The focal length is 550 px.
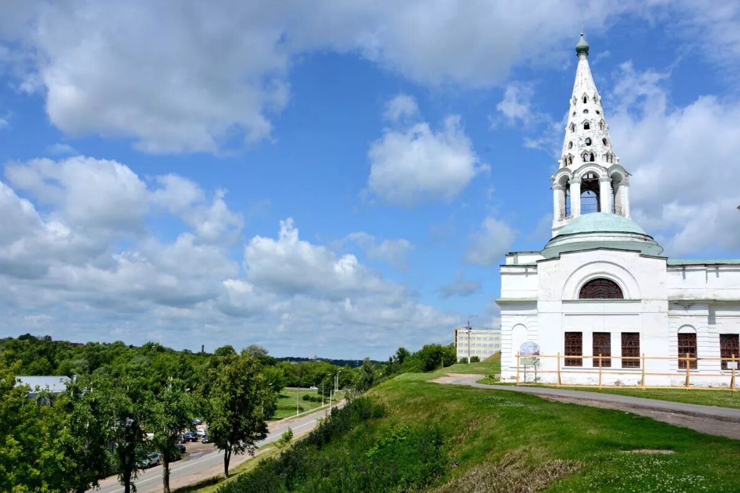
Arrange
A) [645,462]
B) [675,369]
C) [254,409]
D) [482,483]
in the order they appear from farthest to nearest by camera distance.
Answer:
[254,409], [675,369], [482,483], [645,462]

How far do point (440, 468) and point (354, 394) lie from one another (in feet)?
98.9

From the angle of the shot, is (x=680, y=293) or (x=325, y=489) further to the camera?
(x=680, y=293)

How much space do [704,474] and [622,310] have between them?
26.4 meters

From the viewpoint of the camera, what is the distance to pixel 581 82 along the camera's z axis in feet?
149

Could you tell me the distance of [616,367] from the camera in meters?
32.8

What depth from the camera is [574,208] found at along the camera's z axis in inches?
1688

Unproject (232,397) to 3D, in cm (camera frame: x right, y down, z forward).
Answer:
(-973, 1066, 3927)

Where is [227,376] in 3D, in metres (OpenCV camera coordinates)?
(-10.12, 9.27, 39.63)

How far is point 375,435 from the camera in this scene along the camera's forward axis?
20.5 m

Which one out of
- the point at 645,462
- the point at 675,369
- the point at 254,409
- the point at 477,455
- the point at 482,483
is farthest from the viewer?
the point at 254,409

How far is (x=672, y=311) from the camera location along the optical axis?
33.2 m

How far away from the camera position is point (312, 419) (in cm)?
8000

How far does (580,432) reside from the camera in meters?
13.1

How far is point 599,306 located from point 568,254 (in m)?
3.65

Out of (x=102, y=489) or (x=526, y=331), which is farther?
(x=102, y=489)

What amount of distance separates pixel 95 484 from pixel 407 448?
22836 mm

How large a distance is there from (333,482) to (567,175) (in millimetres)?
35452

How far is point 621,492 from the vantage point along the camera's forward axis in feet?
28.6

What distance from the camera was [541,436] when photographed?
13450 mm

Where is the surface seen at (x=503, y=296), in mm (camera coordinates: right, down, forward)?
(8823, 3333, 36428)

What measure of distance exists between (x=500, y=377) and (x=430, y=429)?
20.5m
